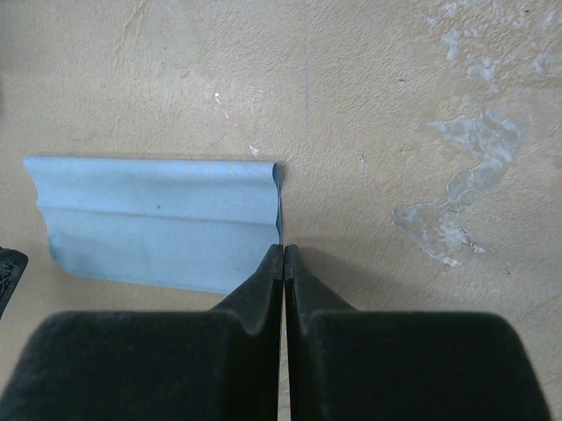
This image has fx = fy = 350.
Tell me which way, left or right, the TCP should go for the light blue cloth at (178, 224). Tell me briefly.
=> Left, that's it.
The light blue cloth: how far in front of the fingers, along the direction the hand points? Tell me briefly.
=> It's 2.1 centimeters.
